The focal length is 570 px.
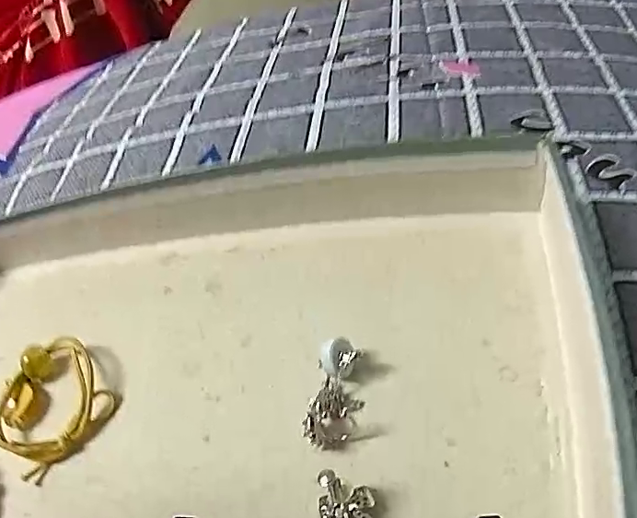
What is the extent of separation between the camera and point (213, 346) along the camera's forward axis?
0.199m

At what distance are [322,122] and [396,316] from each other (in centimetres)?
13.6

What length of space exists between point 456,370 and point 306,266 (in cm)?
7.2

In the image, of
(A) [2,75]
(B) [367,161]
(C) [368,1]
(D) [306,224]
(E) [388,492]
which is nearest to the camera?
(E) [388,492]

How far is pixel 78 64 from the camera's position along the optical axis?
84.0cm

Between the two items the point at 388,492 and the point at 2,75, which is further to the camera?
the point at 2,75

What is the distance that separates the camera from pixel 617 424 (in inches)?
4.64

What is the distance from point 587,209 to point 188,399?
6.60 inches

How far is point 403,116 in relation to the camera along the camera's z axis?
0.905 ft

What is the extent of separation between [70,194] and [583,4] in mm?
359

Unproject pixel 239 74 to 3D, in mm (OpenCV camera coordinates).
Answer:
(-50, -122, 354)

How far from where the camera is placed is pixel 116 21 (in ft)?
2.643

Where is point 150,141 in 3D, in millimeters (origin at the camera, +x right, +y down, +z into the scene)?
(-98, -72, 321)

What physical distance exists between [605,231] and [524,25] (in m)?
0.194

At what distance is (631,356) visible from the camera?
0.161 m

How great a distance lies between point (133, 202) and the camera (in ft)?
0.766

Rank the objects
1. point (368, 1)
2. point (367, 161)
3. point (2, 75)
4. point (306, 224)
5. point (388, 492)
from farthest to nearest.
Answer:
1. point (2, 75)
2. point (368, 1)
3. point (306, 224)
4. point (367, 161)
5. point (388, 492)

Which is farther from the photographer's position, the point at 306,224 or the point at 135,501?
the point at 306,224

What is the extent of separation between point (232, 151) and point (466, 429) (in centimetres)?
19.2

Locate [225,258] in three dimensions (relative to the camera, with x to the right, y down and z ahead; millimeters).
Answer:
(-38, -1, 229)

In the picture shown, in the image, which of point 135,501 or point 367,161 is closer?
point 135,501

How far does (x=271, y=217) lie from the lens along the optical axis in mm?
230

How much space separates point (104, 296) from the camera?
0.233 meters
